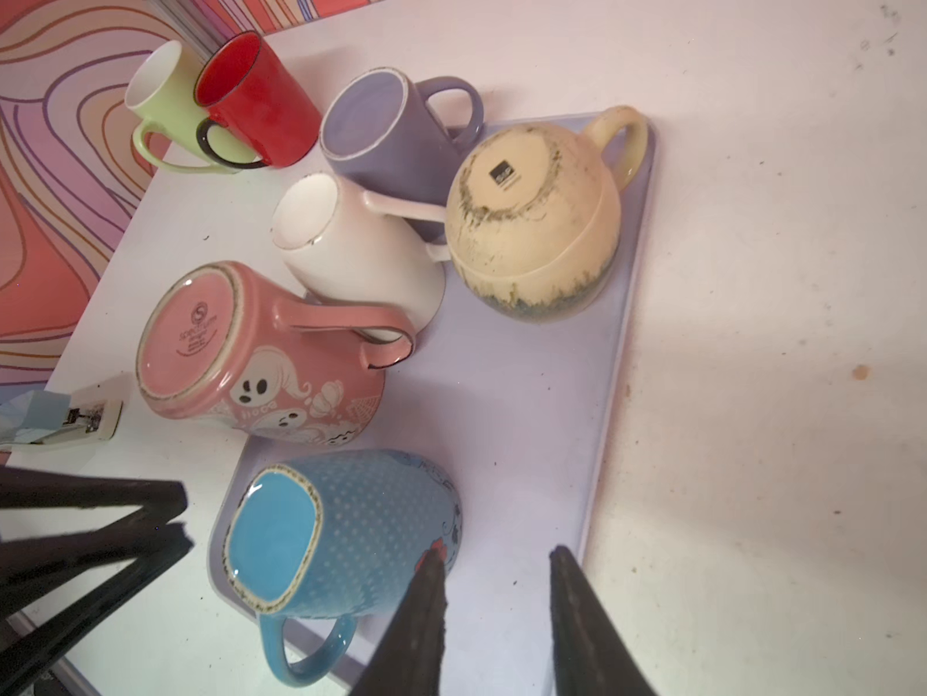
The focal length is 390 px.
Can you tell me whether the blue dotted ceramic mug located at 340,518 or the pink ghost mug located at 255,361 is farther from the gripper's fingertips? The pink ghost mug
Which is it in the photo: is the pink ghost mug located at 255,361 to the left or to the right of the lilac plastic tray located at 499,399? Left
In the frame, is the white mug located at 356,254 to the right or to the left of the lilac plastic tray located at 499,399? Left
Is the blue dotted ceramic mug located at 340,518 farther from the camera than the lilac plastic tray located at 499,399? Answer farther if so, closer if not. Closer
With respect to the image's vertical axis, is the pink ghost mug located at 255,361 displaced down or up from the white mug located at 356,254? Down
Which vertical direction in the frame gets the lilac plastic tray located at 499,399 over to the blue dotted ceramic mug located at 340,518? Down
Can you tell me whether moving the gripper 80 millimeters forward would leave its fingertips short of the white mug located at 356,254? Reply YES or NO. YES
